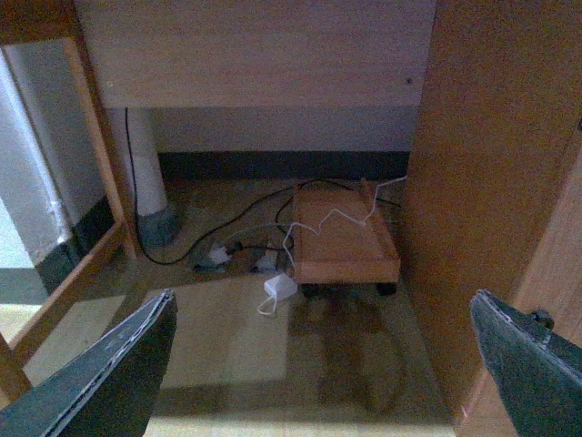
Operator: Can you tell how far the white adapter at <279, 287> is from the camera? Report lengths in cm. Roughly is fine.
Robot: ~88 cm
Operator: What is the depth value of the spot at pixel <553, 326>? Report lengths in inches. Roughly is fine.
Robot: ~18 in
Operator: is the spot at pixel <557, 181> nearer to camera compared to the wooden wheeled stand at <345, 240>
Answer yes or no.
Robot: Yes
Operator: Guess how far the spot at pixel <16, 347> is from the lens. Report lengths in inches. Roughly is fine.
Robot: ~28 in
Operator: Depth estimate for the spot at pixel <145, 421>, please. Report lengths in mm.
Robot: ~85 mm
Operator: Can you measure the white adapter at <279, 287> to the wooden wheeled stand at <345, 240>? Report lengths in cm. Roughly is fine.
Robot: ~23 cm
